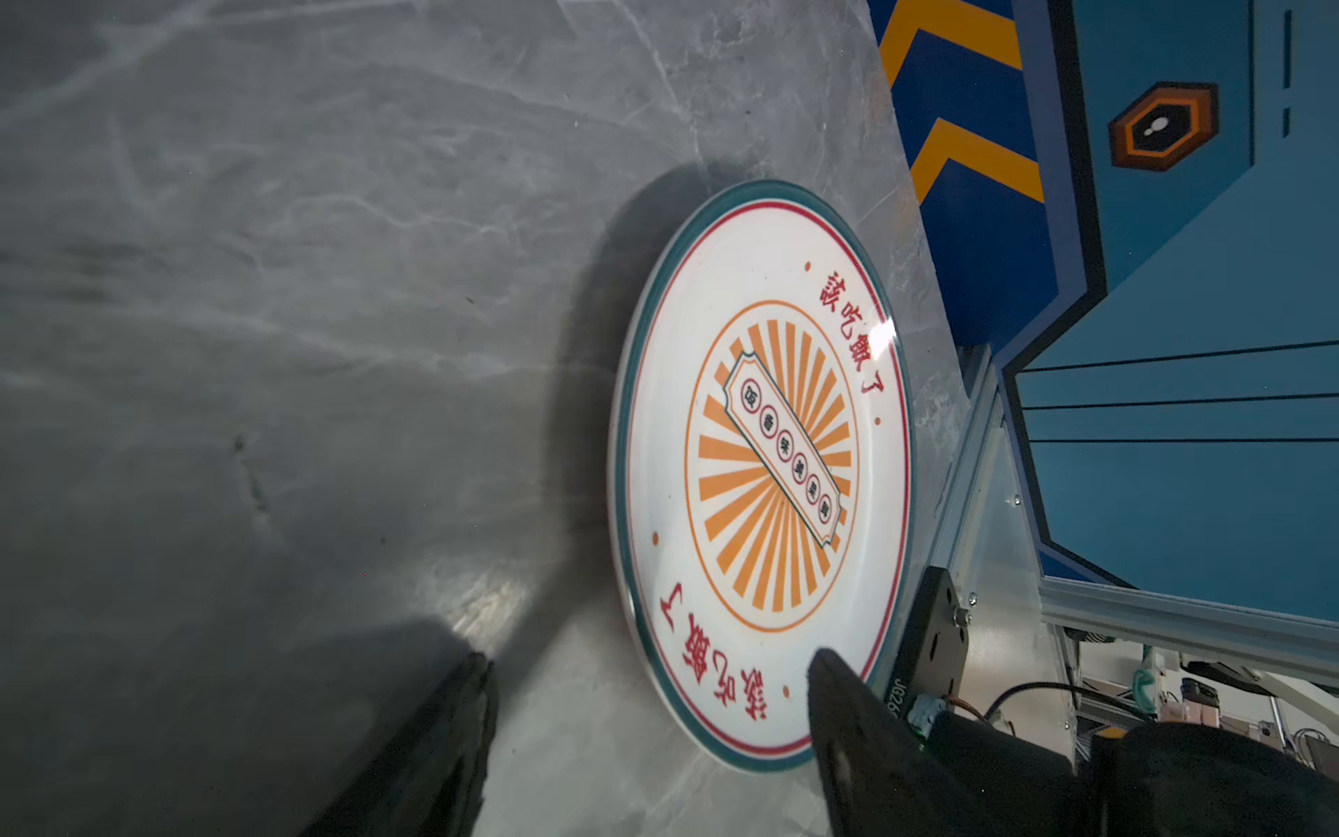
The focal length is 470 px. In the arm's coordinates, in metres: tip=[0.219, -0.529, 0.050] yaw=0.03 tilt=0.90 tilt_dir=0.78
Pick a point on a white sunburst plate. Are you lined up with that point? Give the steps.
White sunburst plate: at (760, 440)
Spot straight below the gripper: (564, 639)
Gap right in the image ≈ 0.075 m
Gap up in the image ≈ 0.047 m
Image right, in the arm's axes = (cos(yaw), sin(yaw)) = (cos(0.03), sin(0.03)) = (1.000, 0.030)
Image up, in the arm's axes = (-sin(yaw), cos(yaw)) = (-0.030, 1.000)
Move = gap right · image right + gap up · image up = 0.075 · (1.000, 0.030) + 0.047 · (-0.030, 1.000) = (0.074, 0.049) m
Goal = tip + move = (0.219, -0.529) + (0.074, 0.049) = (0.293, -0.480) m
Distance to move = √(0.074² + 0.049²) = 0.089 m
Lined up (within 0.02 m)? 0.089 ≥ 0.02, so no
